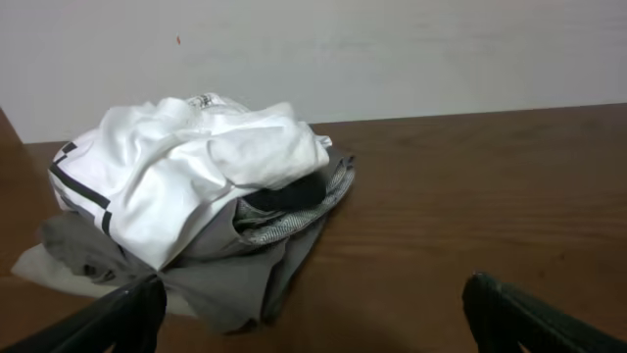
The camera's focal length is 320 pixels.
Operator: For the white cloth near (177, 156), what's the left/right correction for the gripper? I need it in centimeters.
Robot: 10.4 centimeters to the left
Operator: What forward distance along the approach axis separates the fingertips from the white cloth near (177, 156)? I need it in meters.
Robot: Approximately 0.152 meters
